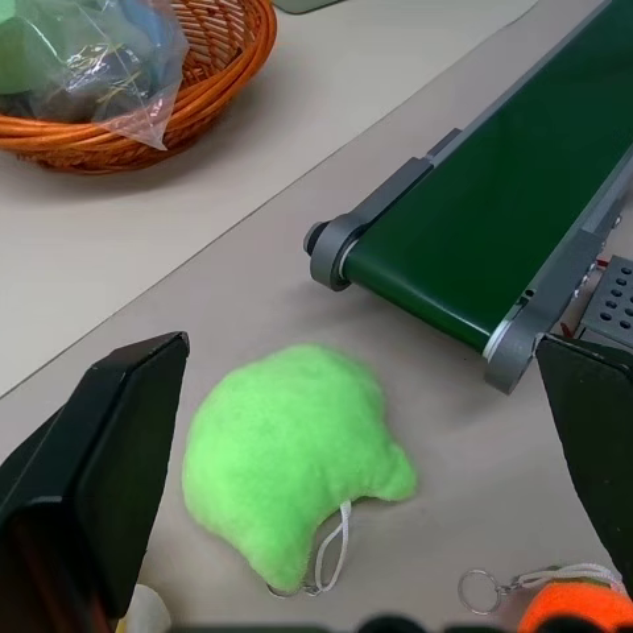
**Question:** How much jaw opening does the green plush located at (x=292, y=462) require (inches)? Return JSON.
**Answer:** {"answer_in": 4}

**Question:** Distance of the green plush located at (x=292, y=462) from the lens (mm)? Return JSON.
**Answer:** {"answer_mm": 207}

